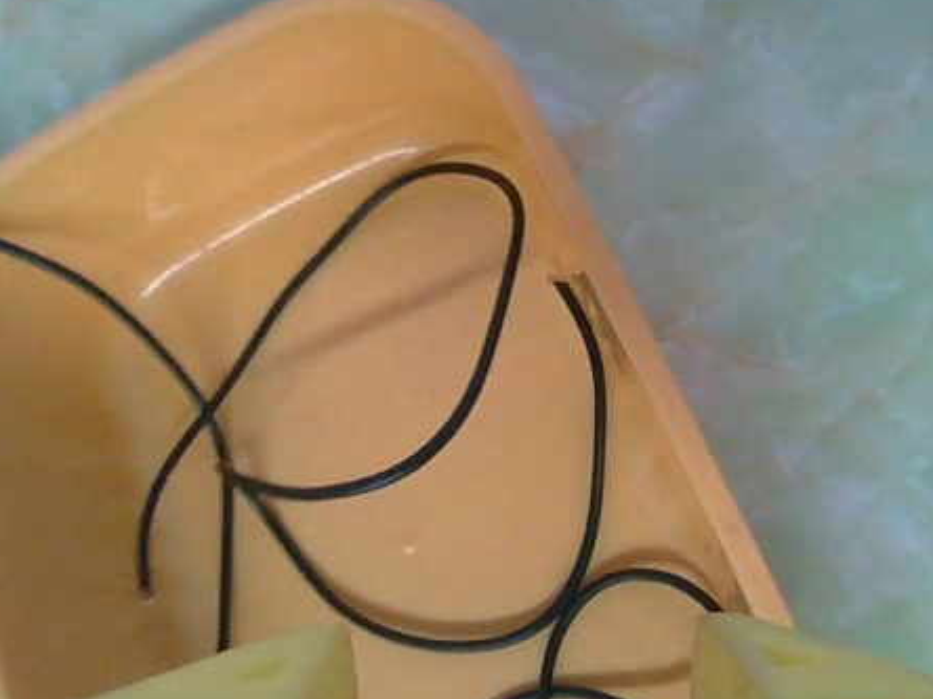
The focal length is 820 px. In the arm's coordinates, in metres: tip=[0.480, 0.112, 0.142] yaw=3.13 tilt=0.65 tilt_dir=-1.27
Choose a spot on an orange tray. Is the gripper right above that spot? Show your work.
Orange tray: at (188, 189)
Spot straight below the gripper: (632, 561)
Offset right in the image ≈ -0.113 m
Offset up in the image ≈ 0.103 m
Image right, in the arm's axes = (cos(yaw), sin(yaw)) = (cos(3.13), sin(3.13)) = (-1.000, 0.012)
Image up, in the arm's axes = (-sin(yaw), cos(yaw)) = (-0.012, -1.000)
Move = offset right * image right + offset up * image up = -0.113 * (-1.000, 0.012) + 0.103 * (-0.012, -1.000) = (0.112, -0.104) m
New position = tip + move = (0.480, 0.112) + (0.112, -0.104) = (0.592, 0.008) m
Distance to move = sqrt(0.112^2 + (-0.104)^2) = 0.153 m
Lined up (within 0.02 m)? 0.153 >= 0.02, so no
